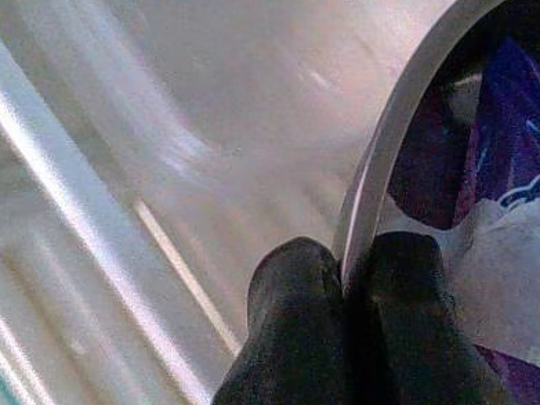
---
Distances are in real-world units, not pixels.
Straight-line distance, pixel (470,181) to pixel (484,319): 3 centimetres.
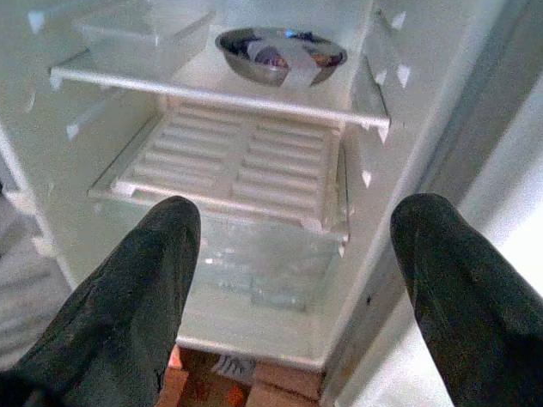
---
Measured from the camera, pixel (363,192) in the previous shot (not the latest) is 9 centimetres away.
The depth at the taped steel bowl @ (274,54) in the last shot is 38 centimetres.
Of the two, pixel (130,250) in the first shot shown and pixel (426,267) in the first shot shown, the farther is pixel (130,250) in the first shot shown.
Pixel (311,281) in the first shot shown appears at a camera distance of 8 centimetres.
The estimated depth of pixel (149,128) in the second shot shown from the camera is 59 centimetres.
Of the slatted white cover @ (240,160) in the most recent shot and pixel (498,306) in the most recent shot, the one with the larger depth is the slatted white cover @ (240,160) in the most recent shot.
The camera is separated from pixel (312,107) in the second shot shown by 36 centimetres.
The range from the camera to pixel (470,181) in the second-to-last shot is 13 centimetres.
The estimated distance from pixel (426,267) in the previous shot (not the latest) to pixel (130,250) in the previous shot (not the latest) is 7 centimetres.
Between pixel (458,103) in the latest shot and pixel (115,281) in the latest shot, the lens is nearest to pixel (115,281) in the latest shot.
